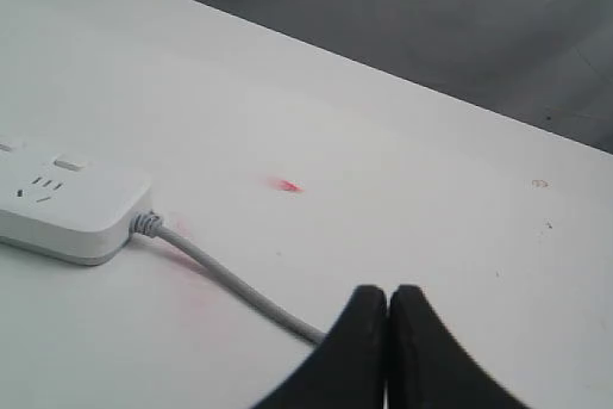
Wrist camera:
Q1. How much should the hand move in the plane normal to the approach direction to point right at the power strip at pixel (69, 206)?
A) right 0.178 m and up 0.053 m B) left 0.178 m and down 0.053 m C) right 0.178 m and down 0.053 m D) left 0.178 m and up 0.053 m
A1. B

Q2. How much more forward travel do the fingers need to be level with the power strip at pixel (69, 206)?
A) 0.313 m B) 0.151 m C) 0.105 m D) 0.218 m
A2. D

